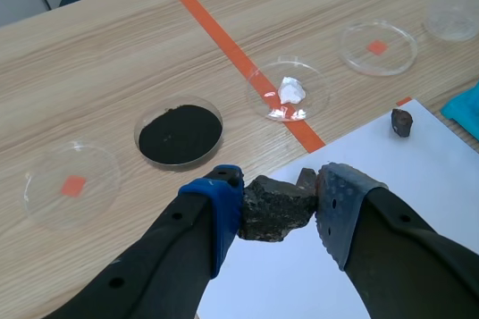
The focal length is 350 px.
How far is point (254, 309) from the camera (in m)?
0.265
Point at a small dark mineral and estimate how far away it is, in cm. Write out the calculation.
Location: (276, 208)
Endpoints: (243, 206), (311, 216)
Apparent size = √((311 - 243)² + (216 - 206)²) = 69 px
Physical size ≈ 2.8 cm
Depth = focal length × physical size / apparent size = 350 × 2.8 / 69 = 14.2 cm
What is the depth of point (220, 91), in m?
0.388
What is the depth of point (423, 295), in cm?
8.8
